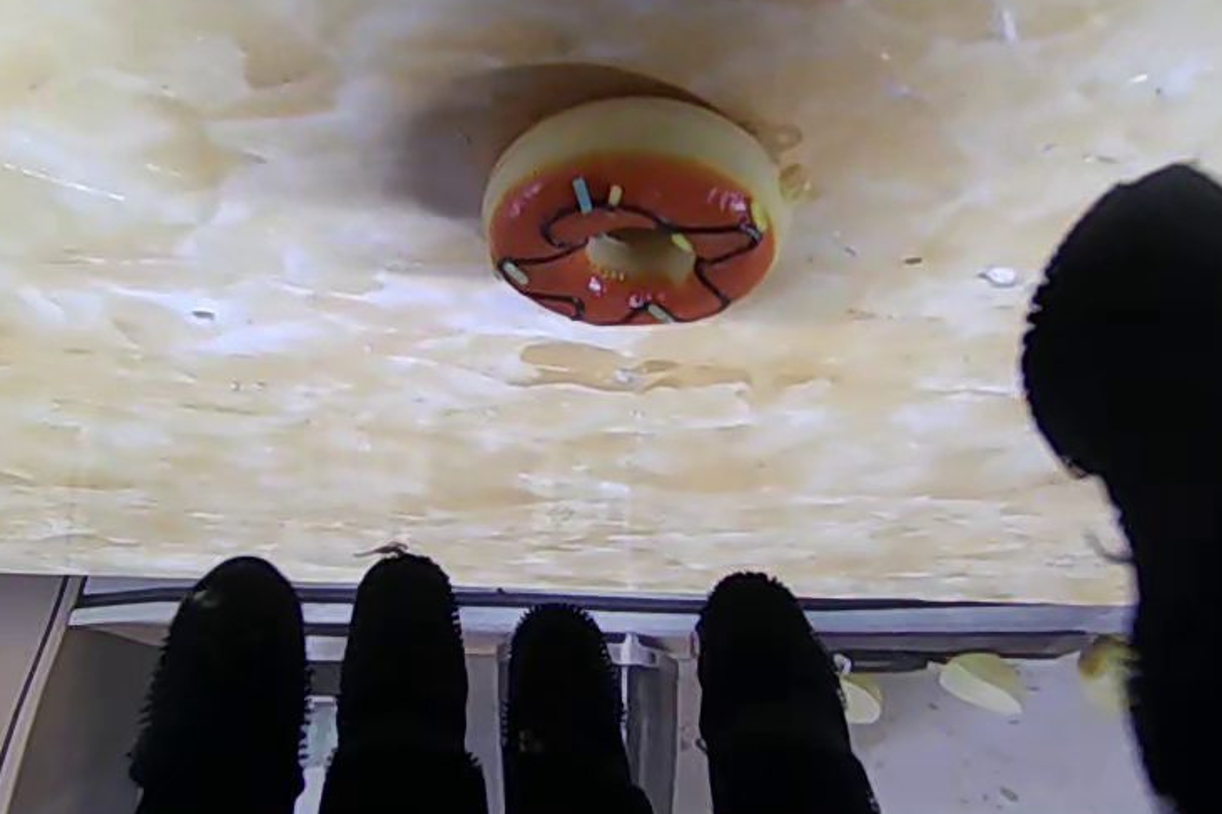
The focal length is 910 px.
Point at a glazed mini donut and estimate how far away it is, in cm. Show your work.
Pixel: (637, 213)
Endpoints: (484, 220), (784, 202)
Apparent size = √((784 − 484)² + (220 − 202)²) = 301 px
Actual size ≈ 4.6 cm
Distance from the camera = focal length × actual size / apparent size = 910 × 4.6 / 301 = 13.9 cm
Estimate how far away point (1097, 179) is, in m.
0.15
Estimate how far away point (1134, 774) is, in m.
0.52
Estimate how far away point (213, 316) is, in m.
0.21
